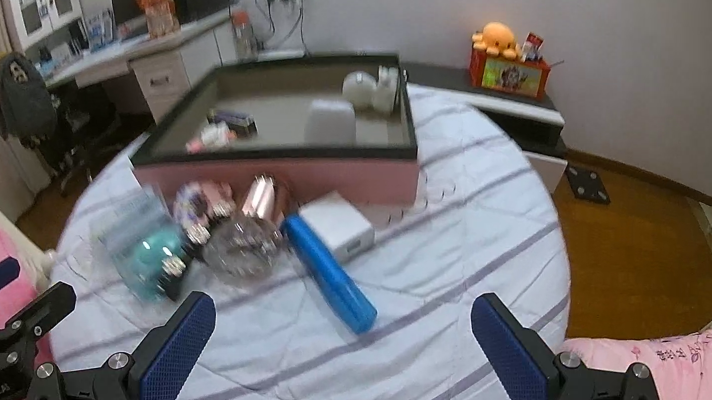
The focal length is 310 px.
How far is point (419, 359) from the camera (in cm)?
17.1
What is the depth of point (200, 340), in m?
0.093
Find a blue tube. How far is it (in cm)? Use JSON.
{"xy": [329, 271], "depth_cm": 20.0}
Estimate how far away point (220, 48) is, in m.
1.176
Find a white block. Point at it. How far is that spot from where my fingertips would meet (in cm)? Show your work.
Where the fingertips would meet: at (343, 293), depth ≈ 12.9 cm
White block: at (339, 227), depth ≈ 22.8 cm
Forward = object depth - fingertip depth = 22.8 - 12.9 = 9.9 cm
Right of the fingertips ≈ -0.3 cm
Down from the fingertips ≈ -2.3 cm
Straight-line distance = √(forward² + right² + down²) = √(9.9² + (-0.3)² + (-2.3)²) = 10.2 cm
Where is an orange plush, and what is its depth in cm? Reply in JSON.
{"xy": [494, 40], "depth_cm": 95.4}
